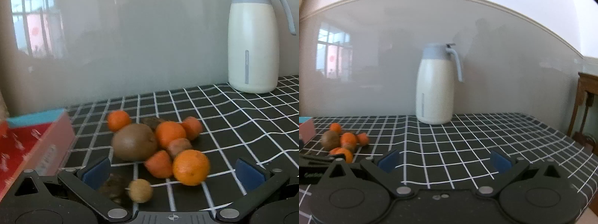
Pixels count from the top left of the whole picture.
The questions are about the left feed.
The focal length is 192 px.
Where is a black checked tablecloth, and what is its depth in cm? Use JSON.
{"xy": [263, 120], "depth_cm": 30.5}
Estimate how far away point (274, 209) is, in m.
0.06
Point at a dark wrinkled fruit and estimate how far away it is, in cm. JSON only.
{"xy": [114, 187], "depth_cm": 17.5}
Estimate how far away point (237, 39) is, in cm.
38.5
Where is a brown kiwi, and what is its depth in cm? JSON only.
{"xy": [134, 142], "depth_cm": 22.2}
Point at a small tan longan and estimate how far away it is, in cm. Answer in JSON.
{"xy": [140, 190], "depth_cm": 17.8}
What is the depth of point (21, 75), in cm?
43.9
